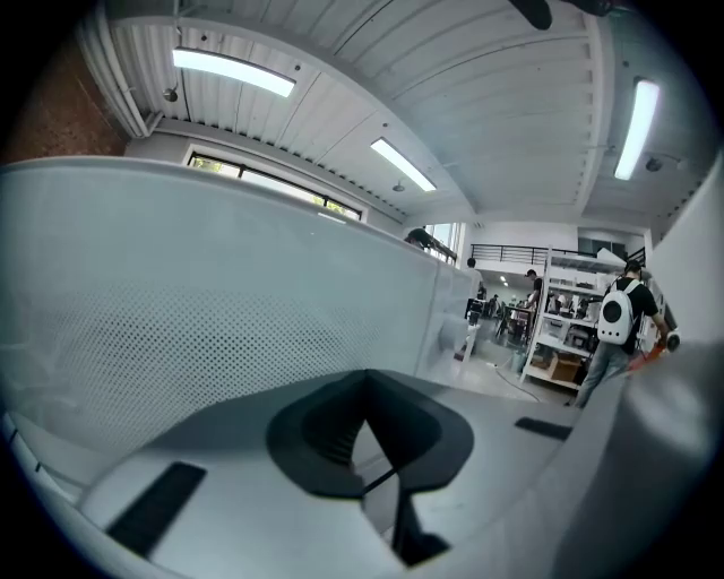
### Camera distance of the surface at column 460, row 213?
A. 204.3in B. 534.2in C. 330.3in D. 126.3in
D

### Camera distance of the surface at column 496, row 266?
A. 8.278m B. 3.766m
B

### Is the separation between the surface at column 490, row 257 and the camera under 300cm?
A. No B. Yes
A

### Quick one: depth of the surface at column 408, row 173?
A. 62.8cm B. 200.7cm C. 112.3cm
B

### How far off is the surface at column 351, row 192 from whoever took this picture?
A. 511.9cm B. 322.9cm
B

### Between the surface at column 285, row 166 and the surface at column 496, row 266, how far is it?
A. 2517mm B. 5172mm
B

